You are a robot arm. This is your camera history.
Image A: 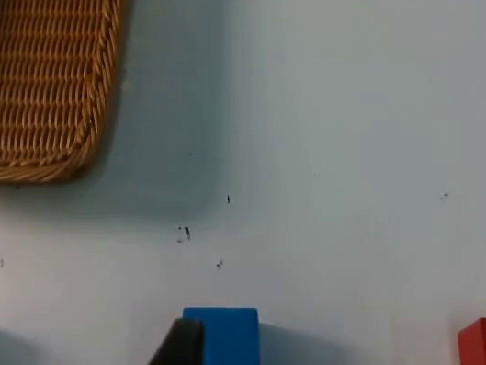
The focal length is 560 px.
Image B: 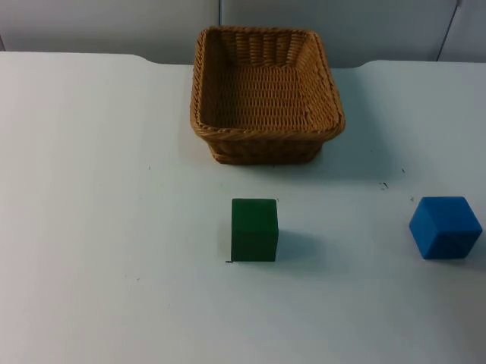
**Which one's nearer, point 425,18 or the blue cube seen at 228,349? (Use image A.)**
the blue cube seen at 228,349

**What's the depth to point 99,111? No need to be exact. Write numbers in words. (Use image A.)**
forty-five centimetres

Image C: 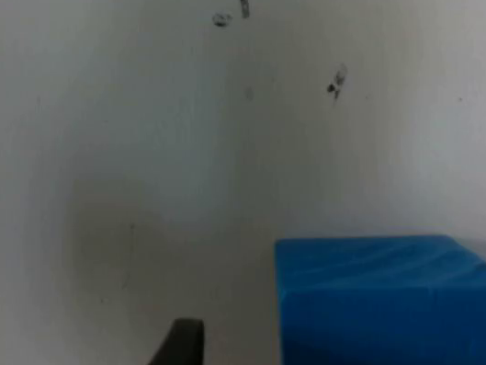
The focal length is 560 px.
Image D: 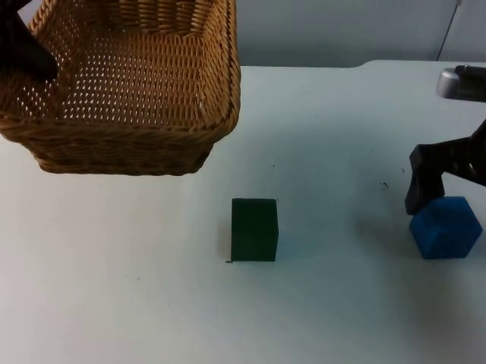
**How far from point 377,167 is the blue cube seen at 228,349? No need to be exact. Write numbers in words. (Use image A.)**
twenty centimetres

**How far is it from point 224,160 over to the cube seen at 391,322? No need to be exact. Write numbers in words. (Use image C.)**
seven centimetres

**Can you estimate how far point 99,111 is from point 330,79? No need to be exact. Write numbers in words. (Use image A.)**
twenty centimetres

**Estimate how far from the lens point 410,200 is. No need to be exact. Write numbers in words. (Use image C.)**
sixteen centimetres

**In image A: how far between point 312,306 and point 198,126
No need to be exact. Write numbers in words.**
eighteen centimetres

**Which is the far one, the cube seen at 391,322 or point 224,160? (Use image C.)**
point 224,160

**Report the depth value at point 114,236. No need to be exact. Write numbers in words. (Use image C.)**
seventeen centimetres

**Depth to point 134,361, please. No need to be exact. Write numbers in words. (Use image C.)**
seventeen centimetres

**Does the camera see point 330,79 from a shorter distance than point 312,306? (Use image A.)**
no

